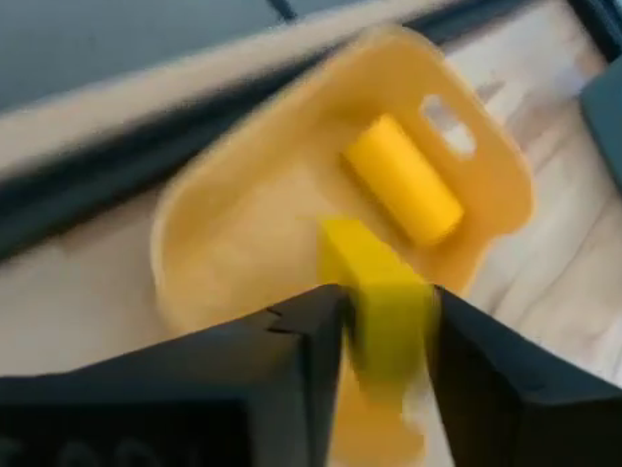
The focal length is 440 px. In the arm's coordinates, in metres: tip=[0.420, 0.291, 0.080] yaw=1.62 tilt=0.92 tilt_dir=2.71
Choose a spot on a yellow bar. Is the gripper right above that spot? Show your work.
Yellow bar: at (367, 259)
Going straight down, the gripper lands at: (268, 350)
Gap right in the picture ≈ -0.004 m
Gap up in the picture ≈ 0.011 m
Picture right, in the arm's axes = (cos(yaw), sin(yaw)) = (cos(1.62), sin(1.62)) = (-0.049, 0.999)
Picture up, in the arm's axes = (-sin(yaw), cos(yaw)) = (-0.999, -0.049)
Move = gap right × picture right + gap up × picture up = -0.004 × (-0.049, 0.999) + 0.011 × (-0.999, -0.049) = (-0.011, -0.005) m
Goal = tip + move = (0.420, 0.291) + (-0.011, -0.005) = (0.409, 0.286) m
Length of the move = √((-0.011)² + (-0.005)²) = 0.012 m
Lined up (within 0.02 m)? 0.012 < 0.02, so yes
